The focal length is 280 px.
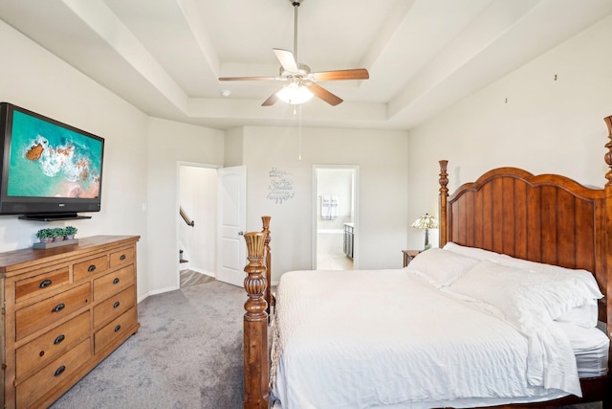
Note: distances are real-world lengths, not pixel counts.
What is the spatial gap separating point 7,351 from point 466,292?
9.53 feet

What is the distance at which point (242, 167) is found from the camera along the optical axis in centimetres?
446

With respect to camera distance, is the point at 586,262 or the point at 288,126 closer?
the point at 586,262

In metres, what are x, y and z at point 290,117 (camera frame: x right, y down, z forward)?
(-0.23, -1.29, 4.14)

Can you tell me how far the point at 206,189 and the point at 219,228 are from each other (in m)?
1.03

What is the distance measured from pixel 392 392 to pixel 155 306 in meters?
3.32

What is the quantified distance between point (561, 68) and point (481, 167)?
1075 millimetres

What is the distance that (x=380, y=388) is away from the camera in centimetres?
136

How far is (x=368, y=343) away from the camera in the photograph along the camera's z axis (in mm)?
1412

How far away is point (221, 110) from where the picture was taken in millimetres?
4035

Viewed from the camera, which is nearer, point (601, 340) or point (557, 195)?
point (601, 340)

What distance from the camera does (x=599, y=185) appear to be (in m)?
1.92

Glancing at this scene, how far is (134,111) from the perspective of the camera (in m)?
3.64

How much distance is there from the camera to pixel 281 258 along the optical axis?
4598mm

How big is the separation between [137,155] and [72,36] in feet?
5.97

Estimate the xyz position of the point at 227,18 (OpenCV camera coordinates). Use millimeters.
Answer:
(-737, -1733, 2605)

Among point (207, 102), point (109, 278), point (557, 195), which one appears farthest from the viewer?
point (207, 102)

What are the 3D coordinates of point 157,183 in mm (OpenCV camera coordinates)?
(-2191, -310, 4109)

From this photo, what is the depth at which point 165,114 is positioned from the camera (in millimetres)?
3918

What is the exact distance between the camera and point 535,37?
6.84 ft

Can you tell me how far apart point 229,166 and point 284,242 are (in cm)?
161

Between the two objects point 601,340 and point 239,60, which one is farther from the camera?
point 239,60

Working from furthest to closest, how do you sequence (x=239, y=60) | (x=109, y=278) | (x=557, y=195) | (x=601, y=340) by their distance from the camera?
(x=239, y=60) > (x=109, y=278) > (x=557, y=195) > (x=601, y=340)
